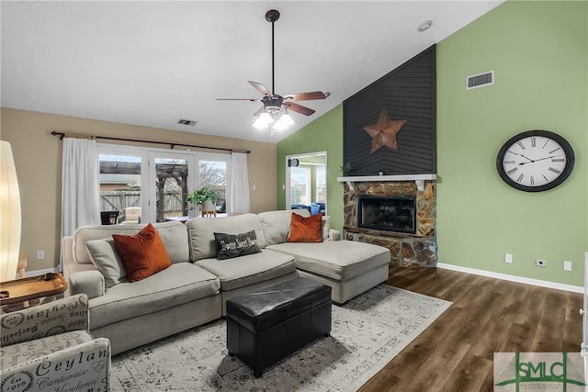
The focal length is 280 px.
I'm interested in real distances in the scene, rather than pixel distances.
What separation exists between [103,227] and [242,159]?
3.87m

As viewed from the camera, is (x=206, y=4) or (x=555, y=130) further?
(x=555, y=130)

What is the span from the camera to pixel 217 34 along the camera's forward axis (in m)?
3.35

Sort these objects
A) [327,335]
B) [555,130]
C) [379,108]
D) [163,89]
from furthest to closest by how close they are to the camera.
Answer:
[379,108] → [163,89] → [555,130] → [327,335]

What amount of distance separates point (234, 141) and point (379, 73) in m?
3.35

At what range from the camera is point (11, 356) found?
4.50 feet

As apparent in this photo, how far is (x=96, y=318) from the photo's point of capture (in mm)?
2029

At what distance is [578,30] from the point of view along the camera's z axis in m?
3.33

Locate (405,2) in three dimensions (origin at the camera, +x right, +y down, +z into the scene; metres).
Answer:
(1.34, -2.33, 3.38)

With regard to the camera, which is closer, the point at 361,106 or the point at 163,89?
the point at 163,89

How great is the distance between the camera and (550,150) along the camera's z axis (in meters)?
3.51

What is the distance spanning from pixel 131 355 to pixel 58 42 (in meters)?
3.29

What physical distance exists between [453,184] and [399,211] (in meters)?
1.03

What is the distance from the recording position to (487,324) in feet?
8.71

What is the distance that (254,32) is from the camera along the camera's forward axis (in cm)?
344

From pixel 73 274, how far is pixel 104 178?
3.05 m

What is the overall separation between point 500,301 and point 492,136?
2.23m

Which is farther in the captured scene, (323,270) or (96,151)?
(96,151)

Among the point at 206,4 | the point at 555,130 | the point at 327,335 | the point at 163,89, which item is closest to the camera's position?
the point at 327,335

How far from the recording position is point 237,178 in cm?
639

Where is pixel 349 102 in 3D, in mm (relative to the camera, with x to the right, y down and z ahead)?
(1121, -1889, 5668)

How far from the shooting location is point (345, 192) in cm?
575

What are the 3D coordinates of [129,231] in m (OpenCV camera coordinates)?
(-1.69, 0.37, 2.88)
